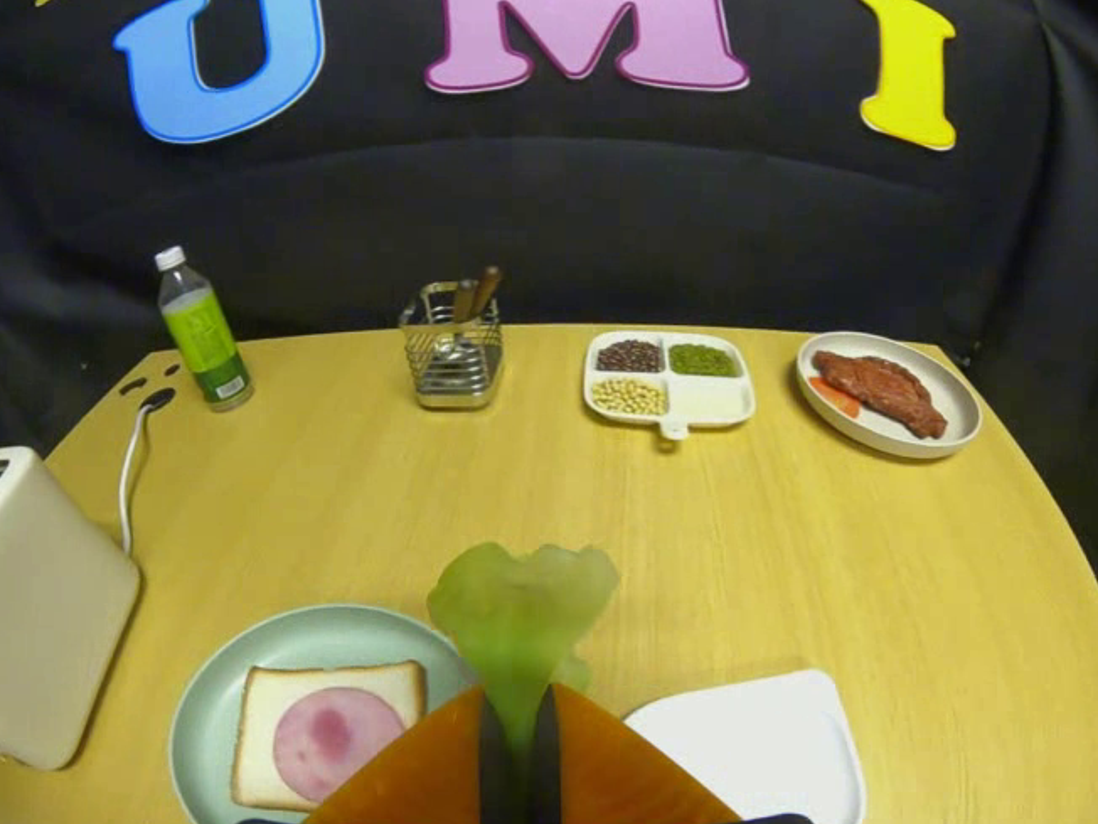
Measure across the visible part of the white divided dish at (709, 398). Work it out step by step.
Real size ≈ 16.4 cm
Edges: (582, 383), (751, 389)
Size in pixels = √((751 − 582)² + (389 − 383)²) = 169 px
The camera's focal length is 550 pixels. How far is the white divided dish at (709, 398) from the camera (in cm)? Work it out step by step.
Distance = focal length × real size ÷ size in pixels = 550 × 16.4 ÷ 169 = 53.4 cm
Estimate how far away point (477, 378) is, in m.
0.514
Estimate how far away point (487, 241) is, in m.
0.622
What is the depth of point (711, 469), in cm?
44.0
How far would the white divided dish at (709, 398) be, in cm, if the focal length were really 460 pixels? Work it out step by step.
Distance = focal length × real size ÷ size in pixels = 460 × 16.4 ÷ 169 = 44.6 cm
